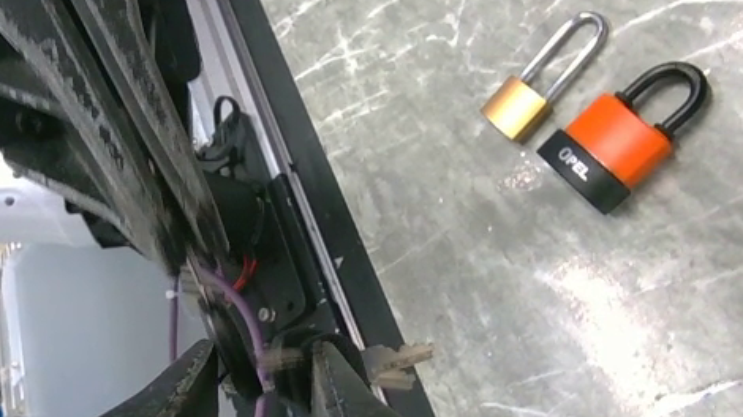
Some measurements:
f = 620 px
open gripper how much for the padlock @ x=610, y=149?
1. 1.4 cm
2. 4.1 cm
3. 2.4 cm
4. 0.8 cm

2

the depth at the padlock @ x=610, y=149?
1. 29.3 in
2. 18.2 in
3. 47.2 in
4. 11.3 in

4

